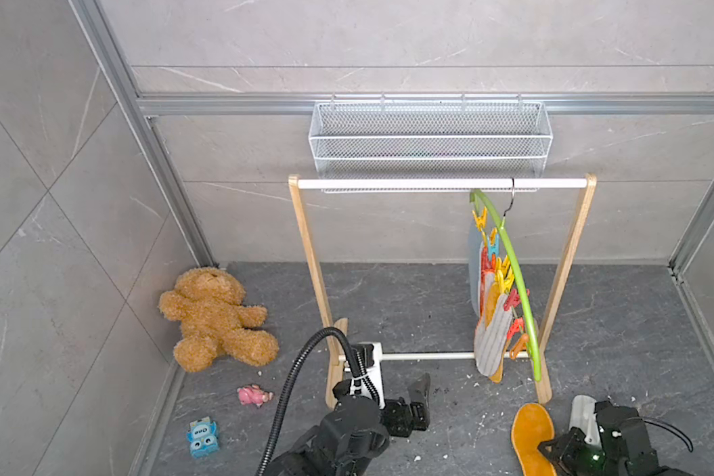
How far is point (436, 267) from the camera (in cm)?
123.4
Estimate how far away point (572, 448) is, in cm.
79.2
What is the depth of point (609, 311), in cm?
114.6
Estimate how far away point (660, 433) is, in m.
0.95
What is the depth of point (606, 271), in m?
1.23
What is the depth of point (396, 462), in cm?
90.9
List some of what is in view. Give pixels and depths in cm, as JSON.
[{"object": "small blue toy", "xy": [204, 433], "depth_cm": 92.8}, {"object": "small pink toy", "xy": [252, 395], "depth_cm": 96.5}, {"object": "brown teddy bear", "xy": [222, 325], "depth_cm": 102.5}]
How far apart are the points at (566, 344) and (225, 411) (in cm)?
72.8
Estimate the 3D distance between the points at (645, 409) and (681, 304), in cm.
34.6
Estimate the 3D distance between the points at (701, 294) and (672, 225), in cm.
19.0
